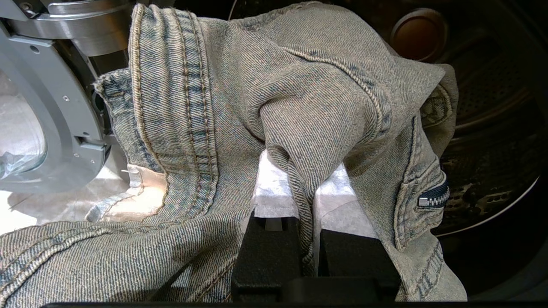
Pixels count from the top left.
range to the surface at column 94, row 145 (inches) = 14.5
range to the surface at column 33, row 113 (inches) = 12.8
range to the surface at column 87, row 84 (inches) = 11.8
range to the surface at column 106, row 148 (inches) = 14.8
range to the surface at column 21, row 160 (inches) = 14.8
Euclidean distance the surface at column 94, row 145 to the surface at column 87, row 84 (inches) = 4.0
